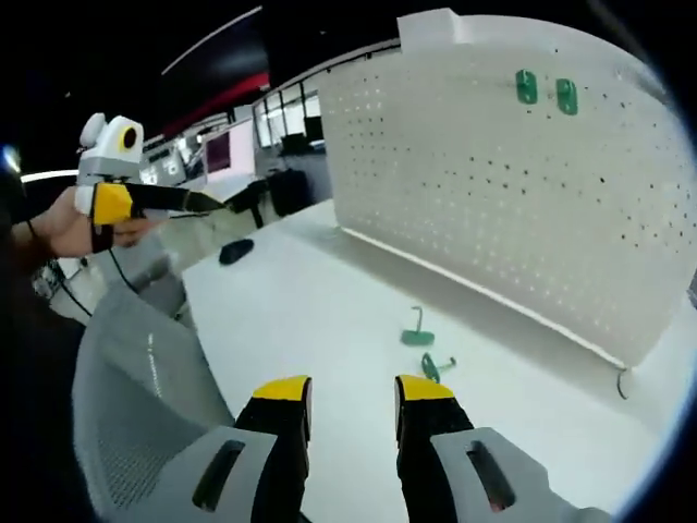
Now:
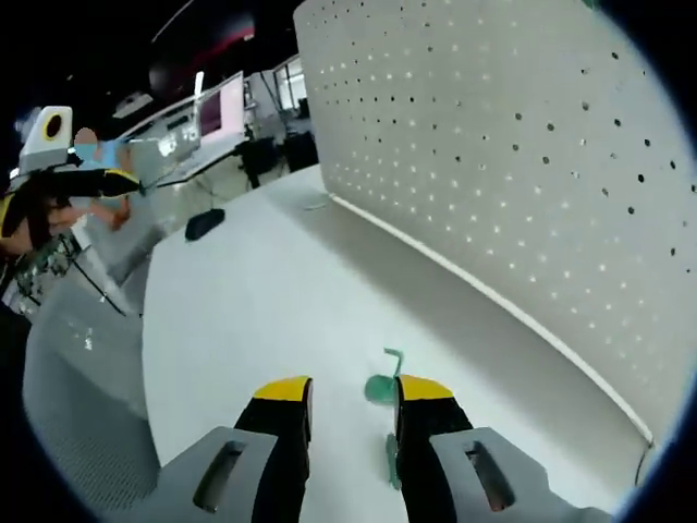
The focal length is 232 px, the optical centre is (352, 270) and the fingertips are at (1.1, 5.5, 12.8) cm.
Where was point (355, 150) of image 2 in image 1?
[367, 193]
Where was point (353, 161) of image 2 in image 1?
[364, 201]
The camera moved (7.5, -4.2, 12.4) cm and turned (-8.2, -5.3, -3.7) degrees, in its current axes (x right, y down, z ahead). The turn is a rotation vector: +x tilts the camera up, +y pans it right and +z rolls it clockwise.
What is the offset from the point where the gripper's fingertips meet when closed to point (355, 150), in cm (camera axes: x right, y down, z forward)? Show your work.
Match in image 1: (367, 193)
Lens distortion: small
With the camera's turn undone = (367, 193) rotated by (8.2, 5.3, 3.7) degrees = (397, 155)
Parallax in x = 397 - 355 = 42 px
Pixels from centre = 397 - 352 = 45 px
Depth = (focal length * move right - pixels from centre * move ahead) / parallax = (232 * 7.5 - 45 * 12.4) / 42 = (1740 - 558) / 42 = 1182 / 42 = 28.1 cm
Right of the camera: about 0.4 cm
Down from the camera: about -16.0 cm
From the fingertips = (right, down, depth) - fingertips = (0.4, -16.0, 28.1) - (1.1, 5.5, 12.8) = (-0.7, -21.5, 15.3) cm
Is that point where the fingertips would close? no
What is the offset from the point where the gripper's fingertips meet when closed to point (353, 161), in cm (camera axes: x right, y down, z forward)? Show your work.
Match in image 1: (364, 201)
Lens distortion: small
With the camera's turn undone = (364, 201) rotated by (8.2, 5.3, 3.7) degrees = (393, 164)
Parallax in x = 393 - 353 = 40 px
Pixels from centre = 393 - 352 = 41 px
Depth = (focal length * move right - pixels from centre * move ahead) / parallax = (232 * 7.5 - 41 * 12.4) / 40 = (1740 - 508.4) / 40 = 1231.6 / 40 = 30.8 cm
Right of the camera: about 0.1 cm
Down from the camera: about -15.6 cm
From the fingertips = (right, down, depth) - fingertips = (0.1, -15.6, 30.8) - (1.1, 5.5, 12.8) = (-1.0, -21.1, 18.0) cm
Is that point where the fingertips would close? no
